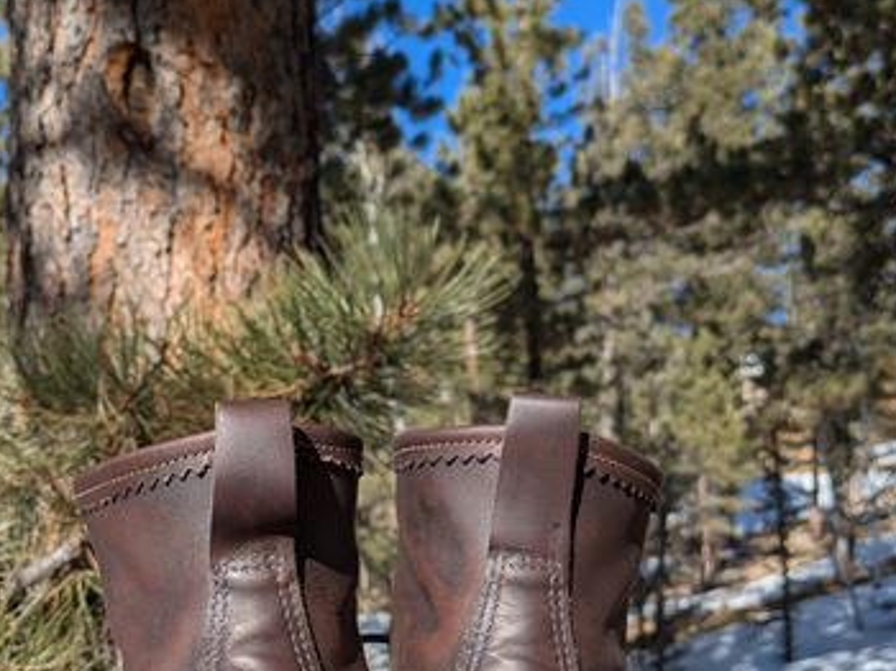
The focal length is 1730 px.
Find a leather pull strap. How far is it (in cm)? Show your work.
Pixel: (536, 477)
Edge pixels: (528, 551), (546, 395)
Span in pixels = √((546 − 528)² + (551 − 395)²) = 157 px
Physical span ≈ 5.0 cm
Depth = focal length × physical span / span in pixels = 1730 × 5.0 / 157 = 55.1 cm
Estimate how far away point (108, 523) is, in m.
0.575
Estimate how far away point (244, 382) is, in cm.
75.2
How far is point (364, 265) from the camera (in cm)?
75.0
